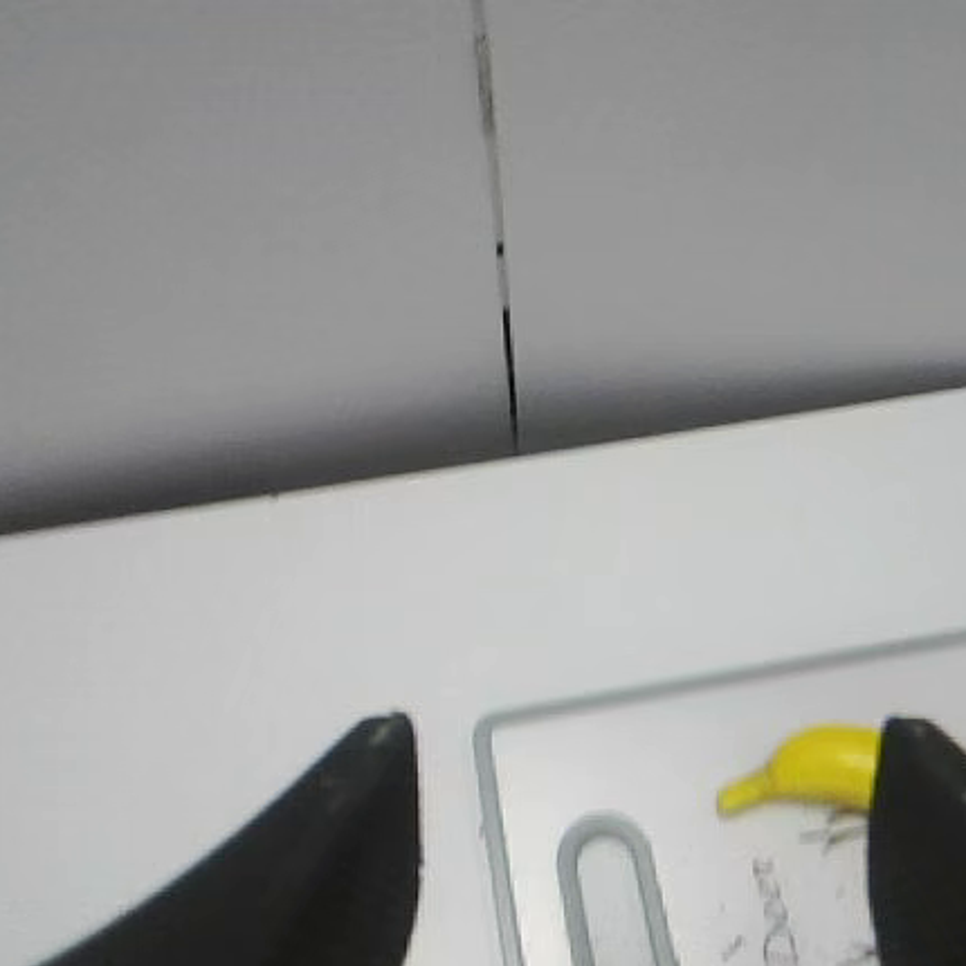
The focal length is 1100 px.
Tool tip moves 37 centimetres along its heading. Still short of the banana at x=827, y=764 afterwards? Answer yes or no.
No

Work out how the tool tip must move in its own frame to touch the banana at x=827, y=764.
The fingertips will meet the banana at x=827, y=764 after a gripper-frame move of 8.1 centimetres right, 18.9 centimetres down and 29.3 centimetres forward.

